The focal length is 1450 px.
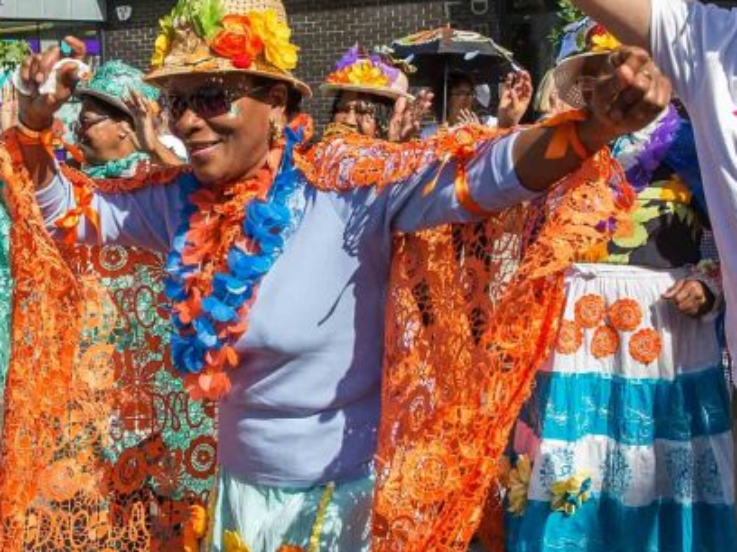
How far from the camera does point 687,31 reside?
113 inches

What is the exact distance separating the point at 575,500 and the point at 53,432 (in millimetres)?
1691

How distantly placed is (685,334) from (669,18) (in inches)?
64.4

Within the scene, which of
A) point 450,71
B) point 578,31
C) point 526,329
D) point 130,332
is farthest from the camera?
point 450,71

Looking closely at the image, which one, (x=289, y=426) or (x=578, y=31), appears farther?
(x=578, y=31)

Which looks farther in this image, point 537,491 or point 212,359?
point 537,491

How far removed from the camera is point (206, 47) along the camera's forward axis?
9.49 ft

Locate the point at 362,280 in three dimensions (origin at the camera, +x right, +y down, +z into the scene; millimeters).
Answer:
(-14, 9, 2920)

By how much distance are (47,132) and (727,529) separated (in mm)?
2339

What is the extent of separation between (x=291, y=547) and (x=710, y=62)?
125 cm

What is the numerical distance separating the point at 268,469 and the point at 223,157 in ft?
2.12

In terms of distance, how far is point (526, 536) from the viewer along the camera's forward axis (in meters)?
4.36

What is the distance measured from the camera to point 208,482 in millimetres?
3383

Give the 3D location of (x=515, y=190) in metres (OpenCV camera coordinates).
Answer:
(0.27, -0.16, 2.67)

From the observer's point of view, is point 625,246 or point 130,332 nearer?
point 130,332

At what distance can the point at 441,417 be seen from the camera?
2839mm

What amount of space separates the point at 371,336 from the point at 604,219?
520 mm

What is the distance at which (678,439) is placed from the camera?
4.33 m

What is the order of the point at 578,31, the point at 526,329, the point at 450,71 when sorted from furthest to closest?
the point at 450,71 → the point at 578,31 → the point at 526,329

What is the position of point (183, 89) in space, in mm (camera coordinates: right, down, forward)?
(-378, -381, 2940)

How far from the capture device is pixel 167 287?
10.1 feet

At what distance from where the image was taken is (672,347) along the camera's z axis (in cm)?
434

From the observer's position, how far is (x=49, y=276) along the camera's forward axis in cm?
333
